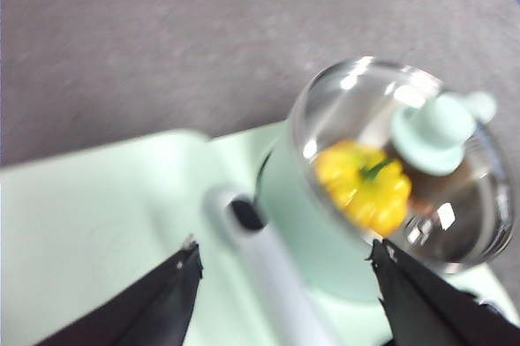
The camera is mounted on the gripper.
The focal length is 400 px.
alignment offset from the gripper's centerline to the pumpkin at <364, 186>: 5.1 centimeters right and 4.6 centimeters down
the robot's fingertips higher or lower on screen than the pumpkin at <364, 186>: lower
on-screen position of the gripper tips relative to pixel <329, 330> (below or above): above
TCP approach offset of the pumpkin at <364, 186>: 15.0 centimeters
